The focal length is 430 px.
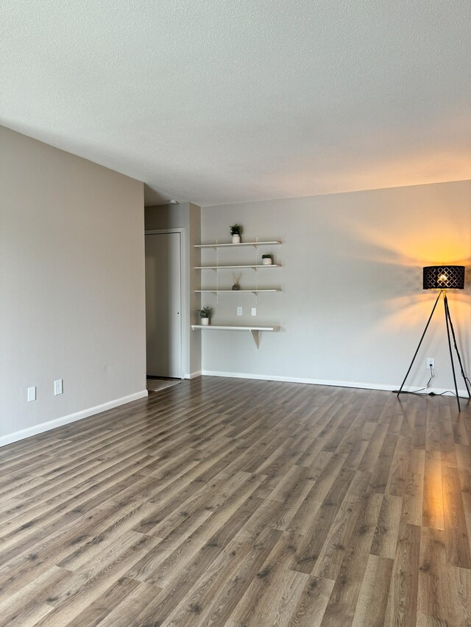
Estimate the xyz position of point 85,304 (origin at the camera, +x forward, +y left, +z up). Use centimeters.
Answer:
(419, 146, 9)

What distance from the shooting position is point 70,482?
2.73 metres

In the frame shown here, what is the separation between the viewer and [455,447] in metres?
3.37

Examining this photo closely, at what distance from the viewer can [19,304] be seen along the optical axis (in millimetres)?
3504

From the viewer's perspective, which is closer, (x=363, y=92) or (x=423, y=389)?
(x=363, y=92)

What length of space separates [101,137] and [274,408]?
304 centimetres

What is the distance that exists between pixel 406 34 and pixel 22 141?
2913mm

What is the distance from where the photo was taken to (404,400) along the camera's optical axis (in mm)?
4863

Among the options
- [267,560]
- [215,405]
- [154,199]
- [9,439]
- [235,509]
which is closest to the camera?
[267,560]

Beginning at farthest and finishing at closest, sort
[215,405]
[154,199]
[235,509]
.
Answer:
[154,199] > [215,405] > [235,509]

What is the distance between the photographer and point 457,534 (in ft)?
6.97

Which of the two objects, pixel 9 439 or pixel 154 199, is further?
pixel 154 199

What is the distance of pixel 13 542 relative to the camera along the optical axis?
6.75 feet

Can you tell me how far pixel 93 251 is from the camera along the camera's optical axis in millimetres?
4270

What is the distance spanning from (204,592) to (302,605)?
39cm

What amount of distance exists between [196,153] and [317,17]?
2087 mm

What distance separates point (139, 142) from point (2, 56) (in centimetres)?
140

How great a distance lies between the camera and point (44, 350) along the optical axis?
148 inches

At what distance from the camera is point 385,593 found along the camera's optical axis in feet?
5.57

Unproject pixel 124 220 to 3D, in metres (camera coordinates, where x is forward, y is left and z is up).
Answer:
(4.69, 1.21, 1.02)

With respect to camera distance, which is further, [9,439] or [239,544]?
[9,439]

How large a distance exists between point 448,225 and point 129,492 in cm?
450

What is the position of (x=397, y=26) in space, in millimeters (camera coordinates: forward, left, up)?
(2111, -796, 1407)
